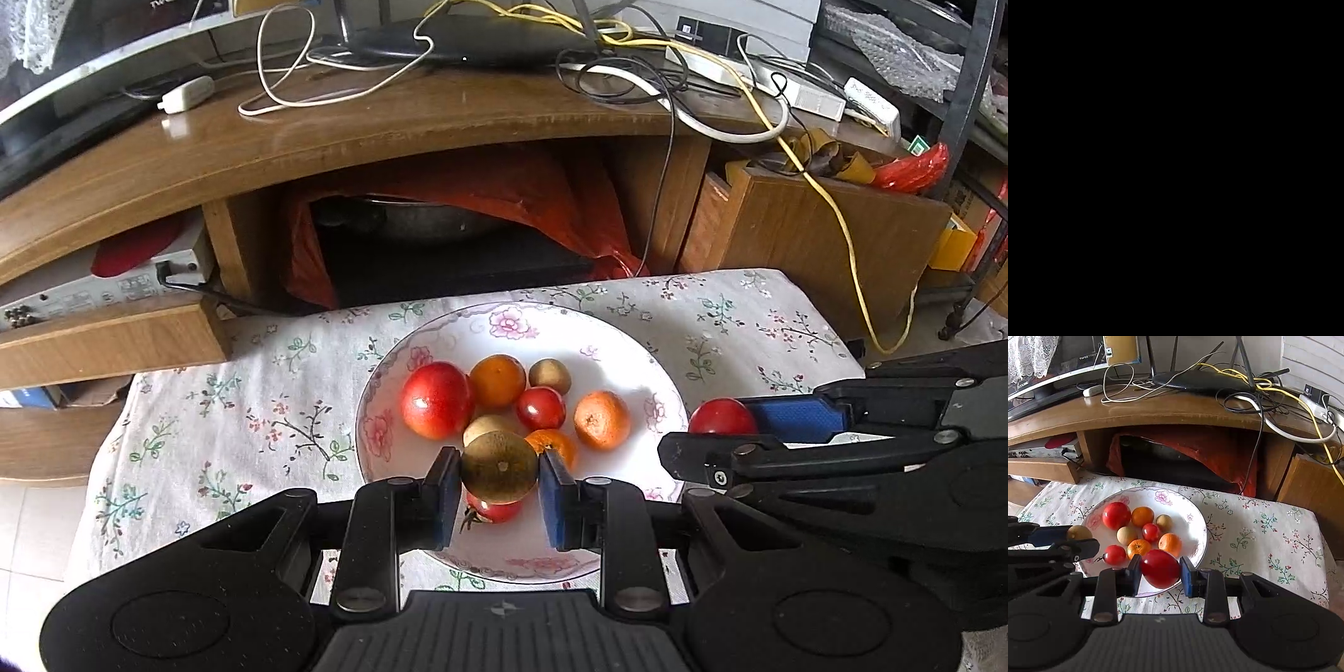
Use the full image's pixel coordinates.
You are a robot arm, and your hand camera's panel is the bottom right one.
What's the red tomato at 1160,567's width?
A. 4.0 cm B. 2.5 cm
B
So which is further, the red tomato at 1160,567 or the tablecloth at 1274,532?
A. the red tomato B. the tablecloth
B
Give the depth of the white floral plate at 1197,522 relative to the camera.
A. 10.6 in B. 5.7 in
A
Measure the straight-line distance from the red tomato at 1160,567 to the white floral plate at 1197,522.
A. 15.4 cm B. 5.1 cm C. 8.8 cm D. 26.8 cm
A
